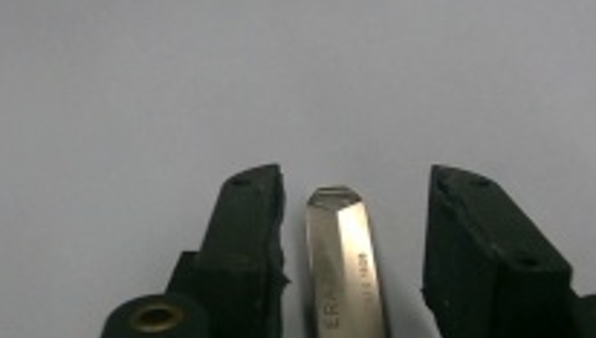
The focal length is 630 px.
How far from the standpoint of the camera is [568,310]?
6.8cm

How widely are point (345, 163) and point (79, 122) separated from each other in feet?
0.202

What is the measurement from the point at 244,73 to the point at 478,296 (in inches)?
3.63

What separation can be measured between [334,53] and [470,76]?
3.3 cm

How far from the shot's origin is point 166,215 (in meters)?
0.130

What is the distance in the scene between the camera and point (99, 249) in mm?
125

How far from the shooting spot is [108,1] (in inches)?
6.61

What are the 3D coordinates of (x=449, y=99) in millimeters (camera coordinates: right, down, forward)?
(35, -16, 146)

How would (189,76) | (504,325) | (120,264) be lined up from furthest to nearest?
(189,76), (120,264), (504,325)

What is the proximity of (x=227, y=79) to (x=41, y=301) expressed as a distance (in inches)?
2.56

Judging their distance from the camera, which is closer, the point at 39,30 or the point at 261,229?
the point at 261,229

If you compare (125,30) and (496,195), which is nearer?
(496,195)

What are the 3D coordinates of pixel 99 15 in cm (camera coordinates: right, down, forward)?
(-5.2, -4.0, 16.5)

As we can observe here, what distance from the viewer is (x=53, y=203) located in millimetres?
132

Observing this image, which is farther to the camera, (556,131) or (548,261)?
(556,131)

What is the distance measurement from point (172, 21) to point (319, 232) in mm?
74

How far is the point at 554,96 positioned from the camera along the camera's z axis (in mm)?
147

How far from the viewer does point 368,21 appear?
162 mm

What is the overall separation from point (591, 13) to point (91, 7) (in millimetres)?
131

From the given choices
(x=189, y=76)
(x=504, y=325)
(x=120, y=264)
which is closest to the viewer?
(x=504, y=325)

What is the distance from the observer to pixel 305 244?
0.411 feet

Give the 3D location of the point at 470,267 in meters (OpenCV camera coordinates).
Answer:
(0.022, 0.012, 0.078)

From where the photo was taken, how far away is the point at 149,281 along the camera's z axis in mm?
121
